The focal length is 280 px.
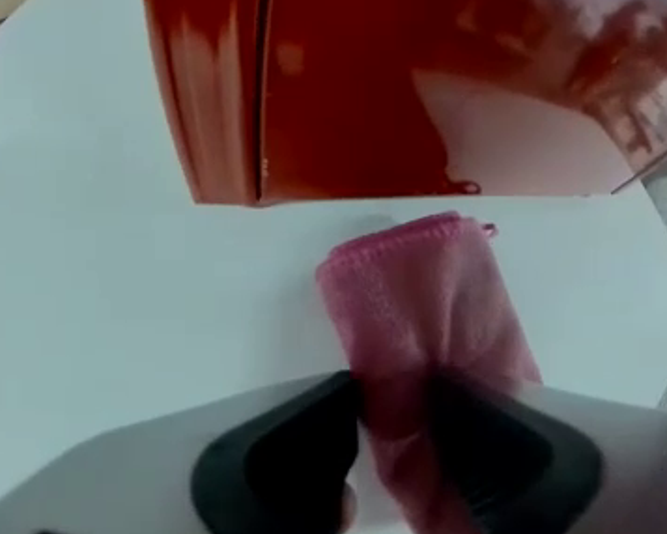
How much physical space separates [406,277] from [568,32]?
9.5 centimetres

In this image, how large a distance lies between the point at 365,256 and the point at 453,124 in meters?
0.06

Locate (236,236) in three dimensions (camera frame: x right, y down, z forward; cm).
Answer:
(-4.6, -1.4, 13.4)

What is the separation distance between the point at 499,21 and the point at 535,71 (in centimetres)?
2.8

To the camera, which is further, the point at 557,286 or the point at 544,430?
the point at 557,286

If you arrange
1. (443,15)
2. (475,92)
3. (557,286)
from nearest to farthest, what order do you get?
(443,15) → (475,92) → (557,286)

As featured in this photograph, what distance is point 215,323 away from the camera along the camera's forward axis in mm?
124

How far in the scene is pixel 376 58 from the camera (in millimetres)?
59

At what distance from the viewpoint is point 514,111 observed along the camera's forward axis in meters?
0.08

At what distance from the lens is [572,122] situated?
0.288ft

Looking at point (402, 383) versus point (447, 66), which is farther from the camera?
point (402, 383)

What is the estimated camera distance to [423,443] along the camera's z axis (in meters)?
0.10

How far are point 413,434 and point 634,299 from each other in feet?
0.86

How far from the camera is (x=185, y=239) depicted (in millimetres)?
130

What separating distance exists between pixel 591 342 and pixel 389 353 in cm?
17.3

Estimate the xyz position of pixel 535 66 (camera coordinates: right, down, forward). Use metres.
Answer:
(0.061, -0.062, 0.060)

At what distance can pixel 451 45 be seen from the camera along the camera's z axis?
0.06 metres

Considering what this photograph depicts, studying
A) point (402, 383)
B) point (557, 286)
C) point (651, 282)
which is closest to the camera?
point (402, 383)

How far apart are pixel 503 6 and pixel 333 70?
46 mm

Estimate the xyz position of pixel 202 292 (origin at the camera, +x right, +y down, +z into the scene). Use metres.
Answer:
(-0.058, 0.012, 0.126)

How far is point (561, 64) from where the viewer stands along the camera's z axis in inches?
2.31

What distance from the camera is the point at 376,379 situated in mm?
97

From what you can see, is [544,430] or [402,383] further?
[402,383]
